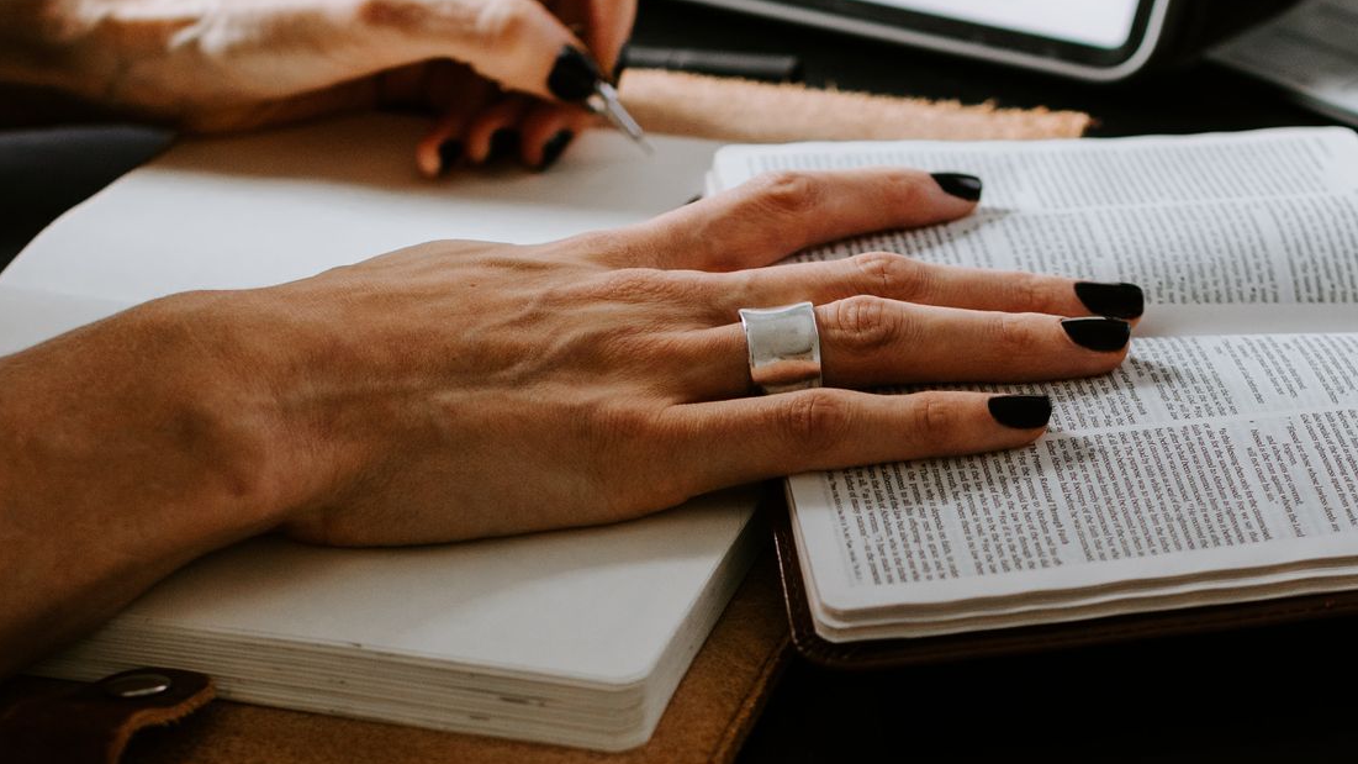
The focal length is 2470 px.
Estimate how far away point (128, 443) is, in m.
0.483
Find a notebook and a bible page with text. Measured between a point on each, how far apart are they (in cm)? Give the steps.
Notebook: pixel (366, 605), depth ≈ 47.7 cm
Bible page with text: pixel (1203, 489), depth ≈ 49.0 cm
Offset in the image plane ≈ 16.5 cm
Depth offset = 49.0 - 47.7 = 1.3 cm
Straight-line distance = √(offset in the image plane² + depth offset²) = √(16.5² + 1.3²) = 16.6 cm
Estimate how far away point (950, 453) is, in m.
0.502
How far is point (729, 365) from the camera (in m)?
0.519
